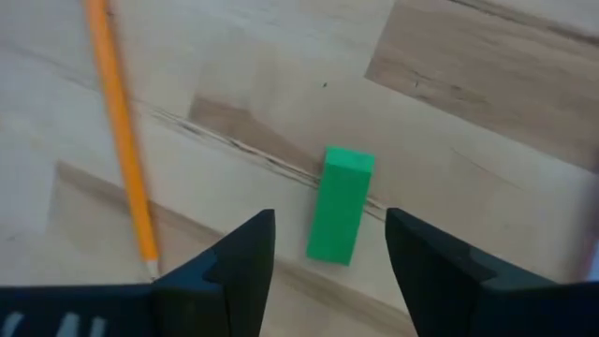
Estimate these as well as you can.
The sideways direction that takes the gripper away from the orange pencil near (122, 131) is right.
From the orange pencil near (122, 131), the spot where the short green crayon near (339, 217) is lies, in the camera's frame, 10 cm right, 4 cm down and 0 cm back.
